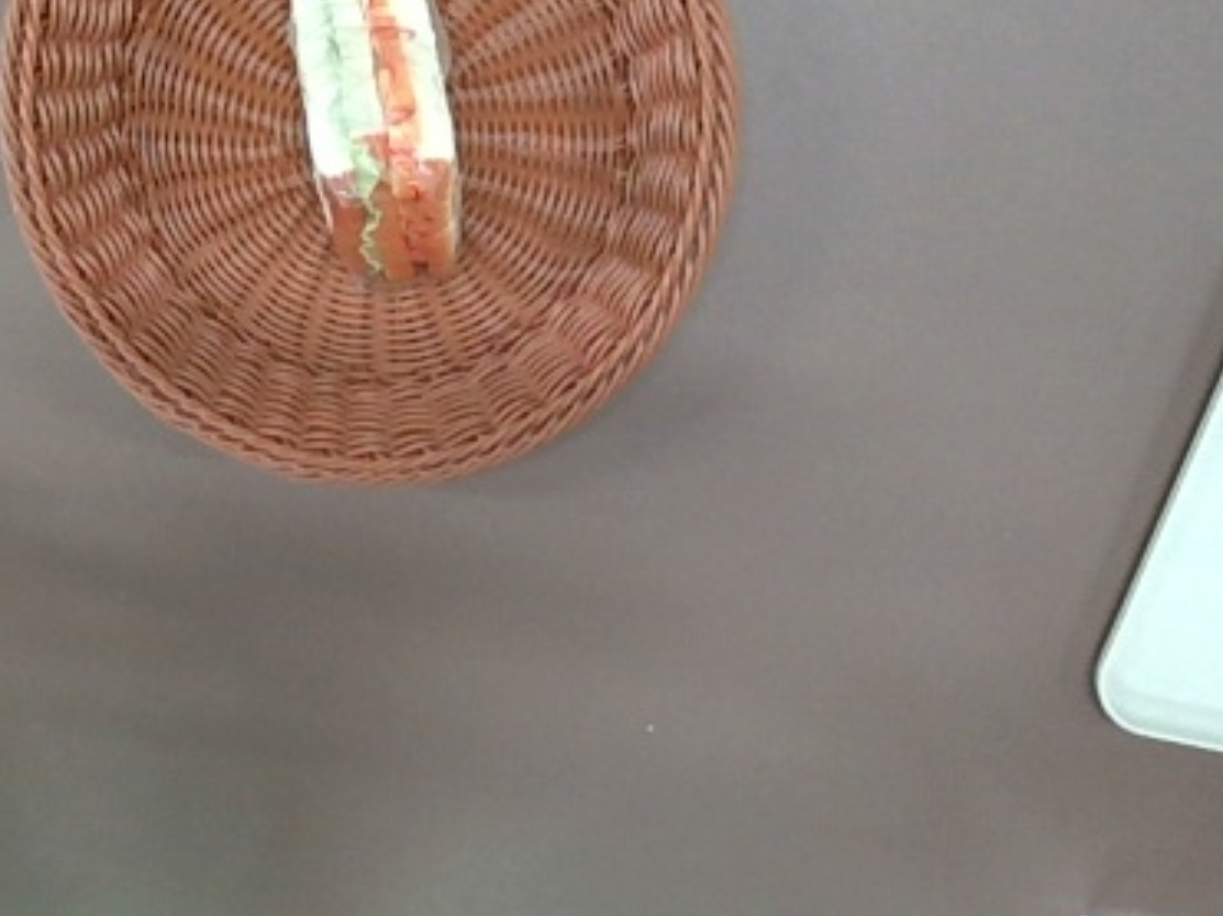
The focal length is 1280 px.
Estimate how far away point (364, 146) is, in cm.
44.0
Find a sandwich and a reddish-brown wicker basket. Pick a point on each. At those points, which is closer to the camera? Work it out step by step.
Sandwich: pixel (374, 87), depth ≈ 45.0 cm
Reddish-brown wicker basket: pixel (143, 222), depth ≈ 56.4 cm
Comparison: 45.0 < 56.4
Closer to the camera: sandwich
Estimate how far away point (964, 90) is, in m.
0.543
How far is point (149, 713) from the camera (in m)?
0.660
